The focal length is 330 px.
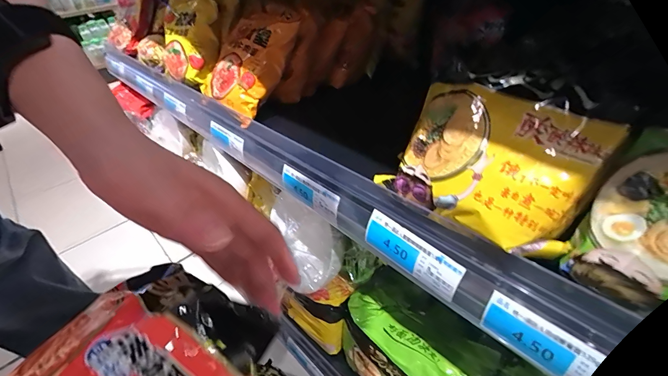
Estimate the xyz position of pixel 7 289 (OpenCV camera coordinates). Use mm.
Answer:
(-440, 137, 445)

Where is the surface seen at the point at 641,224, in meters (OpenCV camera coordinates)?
(0.174, 0.021, 0.186)

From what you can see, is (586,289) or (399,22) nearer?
(586,289)

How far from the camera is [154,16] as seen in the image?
0.762 metres

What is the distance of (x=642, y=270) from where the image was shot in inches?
7.07

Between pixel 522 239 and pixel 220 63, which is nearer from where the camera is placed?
pixel 522 239

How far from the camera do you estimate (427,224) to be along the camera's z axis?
28.2cm

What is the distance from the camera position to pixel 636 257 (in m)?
0.183

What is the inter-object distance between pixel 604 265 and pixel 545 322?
56 mm

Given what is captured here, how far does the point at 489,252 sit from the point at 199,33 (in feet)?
1.721

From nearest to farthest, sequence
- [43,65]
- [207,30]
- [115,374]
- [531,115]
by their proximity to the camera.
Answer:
[115,374]
[43,65]
[531,115]
[207,30]

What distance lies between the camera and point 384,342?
41.8 cm

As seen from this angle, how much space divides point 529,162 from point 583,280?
0.258 ft

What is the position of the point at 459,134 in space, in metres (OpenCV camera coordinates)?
(0.094, -0.040, 0.248)

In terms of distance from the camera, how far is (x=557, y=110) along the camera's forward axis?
221 mm

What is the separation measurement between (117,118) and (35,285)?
44.1 cm

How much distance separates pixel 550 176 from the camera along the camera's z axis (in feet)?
0.692

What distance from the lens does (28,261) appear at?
465 mm

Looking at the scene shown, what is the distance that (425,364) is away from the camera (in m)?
0.387

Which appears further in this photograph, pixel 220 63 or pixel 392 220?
pixel 220 63

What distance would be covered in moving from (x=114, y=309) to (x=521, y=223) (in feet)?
0.843

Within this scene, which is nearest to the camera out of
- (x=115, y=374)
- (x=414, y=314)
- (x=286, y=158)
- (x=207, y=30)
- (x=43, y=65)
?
(x=115, y=374)

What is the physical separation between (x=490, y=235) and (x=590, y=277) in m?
0.059
